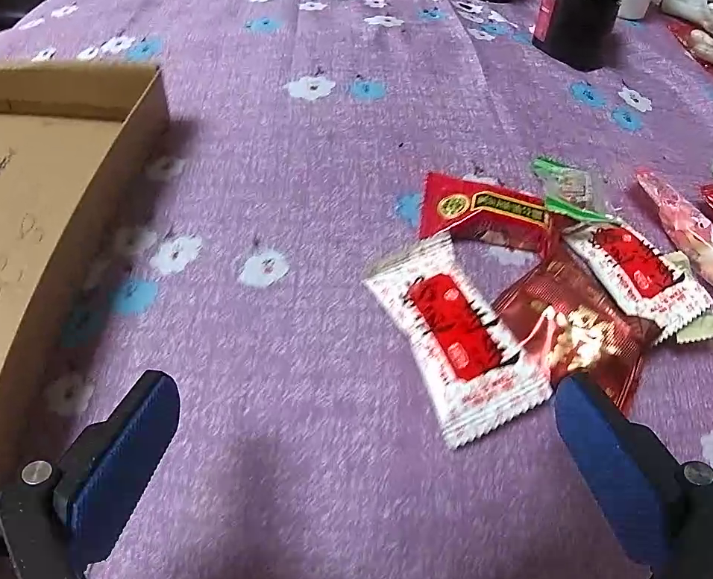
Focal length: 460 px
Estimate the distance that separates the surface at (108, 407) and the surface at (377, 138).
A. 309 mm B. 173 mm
B. 173 mm

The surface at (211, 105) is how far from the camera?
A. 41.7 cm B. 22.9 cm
B. 22.9 cm

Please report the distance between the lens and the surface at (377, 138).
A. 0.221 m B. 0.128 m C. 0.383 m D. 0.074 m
A. 0.221 m

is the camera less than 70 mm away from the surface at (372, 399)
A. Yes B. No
B. No

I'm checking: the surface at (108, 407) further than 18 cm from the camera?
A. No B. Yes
A. No

